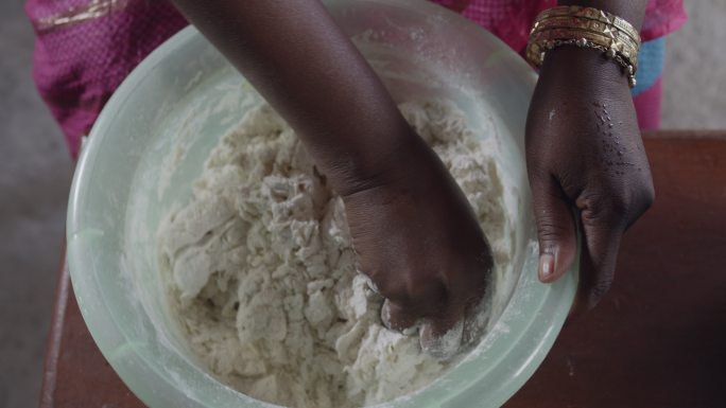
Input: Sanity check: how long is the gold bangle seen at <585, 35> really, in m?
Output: 0.07
